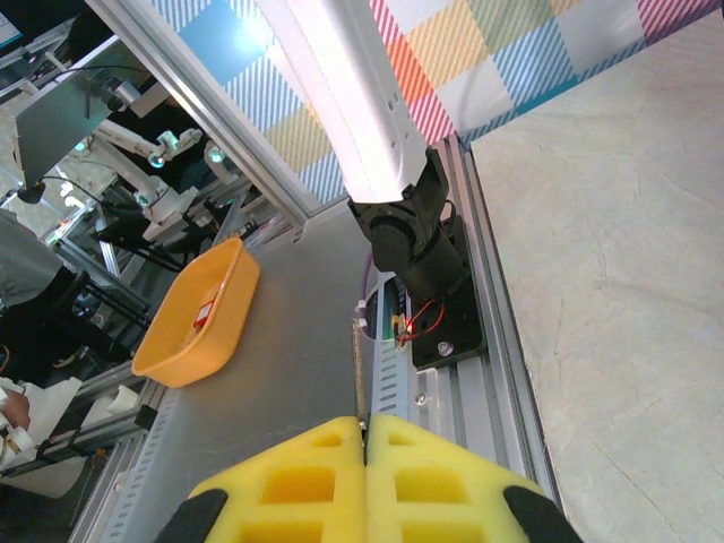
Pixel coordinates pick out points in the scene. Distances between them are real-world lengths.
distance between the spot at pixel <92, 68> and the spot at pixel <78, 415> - 63 centimeters
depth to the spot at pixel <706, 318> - 30 centimeters
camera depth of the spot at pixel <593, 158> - 46 centimeters
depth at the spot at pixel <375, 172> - 34 centimeters
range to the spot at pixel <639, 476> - 26 centimeters
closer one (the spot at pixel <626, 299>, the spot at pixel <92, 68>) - The spot at pixel <626, 299>
